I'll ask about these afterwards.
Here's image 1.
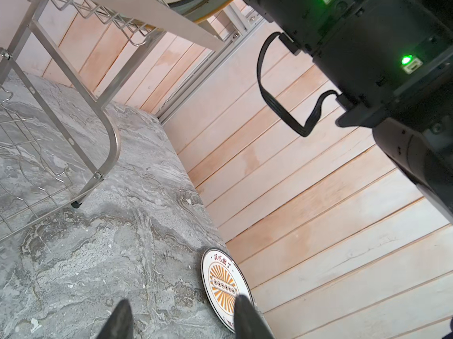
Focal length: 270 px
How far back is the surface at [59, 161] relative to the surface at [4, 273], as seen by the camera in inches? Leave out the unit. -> 5.8
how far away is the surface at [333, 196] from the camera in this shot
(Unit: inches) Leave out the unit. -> 27.7
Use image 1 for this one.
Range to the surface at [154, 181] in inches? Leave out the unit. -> 24.4
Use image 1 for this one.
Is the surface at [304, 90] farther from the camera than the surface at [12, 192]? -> yes
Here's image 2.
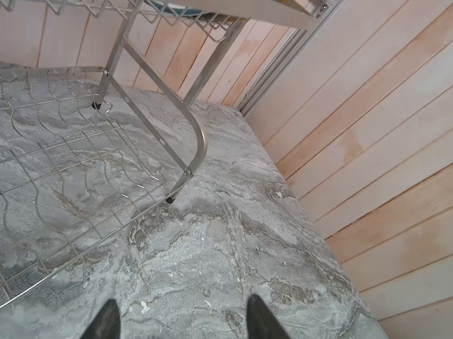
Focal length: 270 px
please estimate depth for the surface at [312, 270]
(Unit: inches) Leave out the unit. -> 23.5
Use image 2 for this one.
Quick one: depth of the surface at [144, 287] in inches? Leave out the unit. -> 13.6
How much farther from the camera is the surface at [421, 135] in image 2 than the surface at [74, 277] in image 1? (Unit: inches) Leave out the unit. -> 11.7
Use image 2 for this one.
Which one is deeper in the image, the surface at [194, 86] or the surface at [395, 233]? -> surface at [395, 233]
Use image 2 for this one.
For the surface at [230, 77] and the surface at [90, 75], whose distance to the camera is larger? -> surface at [230, 77]
